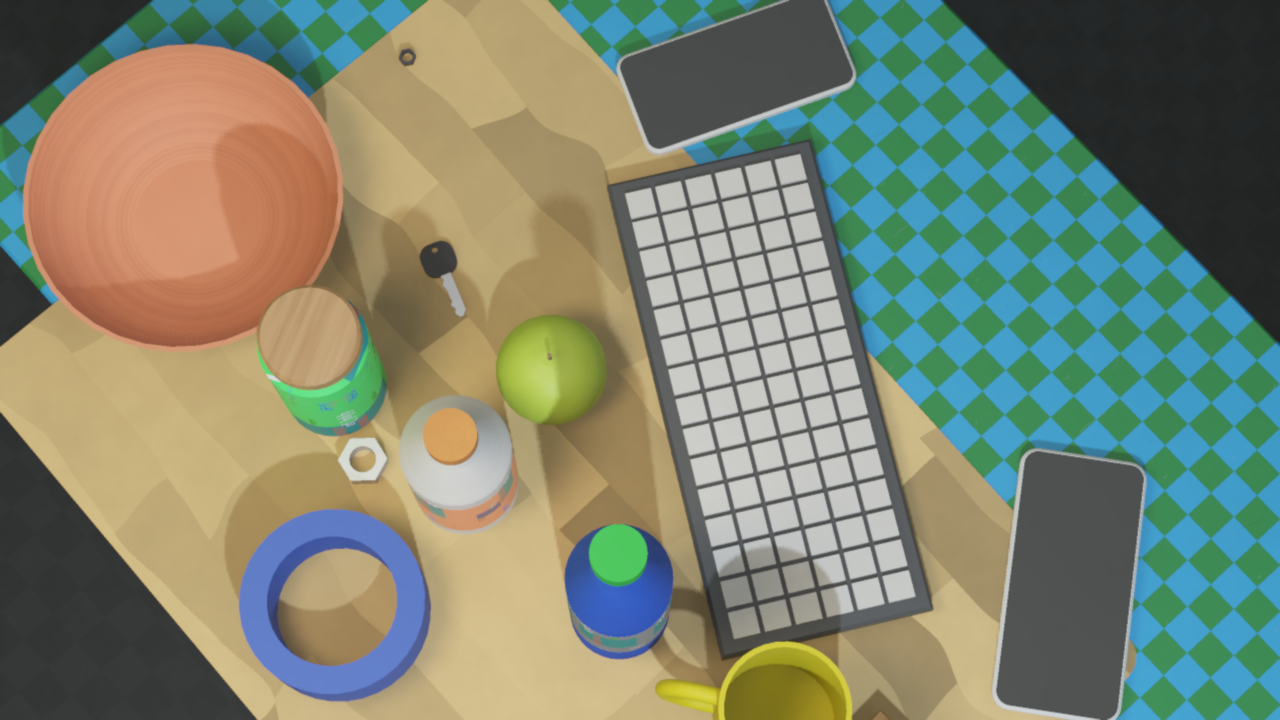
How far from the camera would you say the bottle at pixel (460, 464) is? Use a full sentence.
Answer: The distance from the camera to the bottle at pixel (460, 464) is 1.46 meters.
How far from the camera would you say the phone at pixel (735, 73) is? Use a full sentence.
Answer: The distance from the camera to the phone at pixel (735, 73) is 1.64 meters.
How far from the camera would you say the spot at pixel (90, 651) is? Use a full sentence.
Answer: The distance from the camera to the spot at pixel (90, 651) is 2.37 meters.
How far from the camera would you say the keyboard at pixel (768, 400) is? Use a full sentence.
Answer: The distance from the camera to the keyboard at pixel (768, 400) is 1.59 meters.
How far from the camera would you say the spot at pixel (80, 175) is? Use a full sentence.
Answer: The distance from the camera to the spot at pixel (80, 175) is 1.61 meters.
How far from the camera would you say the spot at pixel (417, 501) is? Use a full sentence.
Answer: The distance from the camera to the spot at pixel (417, 501) is 1.55 meters.
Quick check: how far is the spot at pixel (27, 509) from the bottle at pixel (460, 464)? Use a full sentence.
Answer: Between the spot at pixel (27, 509) and the bottle at pixel (460, 464), the distance is 1.05 meters.
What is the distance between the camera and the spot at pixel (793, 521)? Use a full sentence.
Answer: Relative to the camera, the spot at pixel (793, 521) sits at a depth of 1.57 meters.
